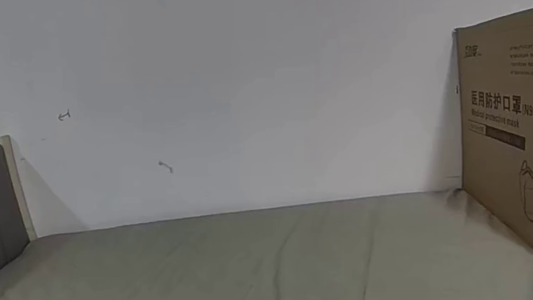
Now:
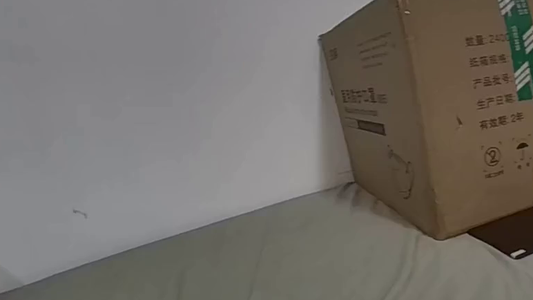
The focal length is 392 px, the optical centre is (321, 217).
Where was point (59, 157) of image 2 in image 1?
[155, 103]
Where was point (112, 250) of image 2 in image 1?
[193, 211]
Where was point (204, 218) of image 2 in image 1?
[300, 197]
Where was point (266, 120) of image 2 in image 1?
[386, 106]
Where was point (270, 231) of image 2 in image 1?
[377, 225]
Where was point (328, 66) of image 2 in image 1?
[461, 62]
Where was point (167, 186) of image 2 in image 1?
[267, 155]
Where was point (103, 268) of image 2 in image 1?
[183, 229]
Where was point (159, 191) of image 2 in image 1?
[257, 159]
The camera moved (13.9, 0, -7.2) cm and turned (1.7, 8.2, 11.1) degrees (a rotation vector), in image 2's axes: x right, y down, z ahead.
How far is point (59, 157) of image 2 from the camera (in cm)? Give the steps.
Match in image 1: (155, 103)
Lens distortion: too large to triangulate
Estimated depth ~ 107.4 cm
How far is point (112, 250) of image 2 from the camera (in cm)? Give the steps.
Match in image 1: (193, 211)
Lens distortion: too large to triangulate
Estimated depth ~ 119.7 cm
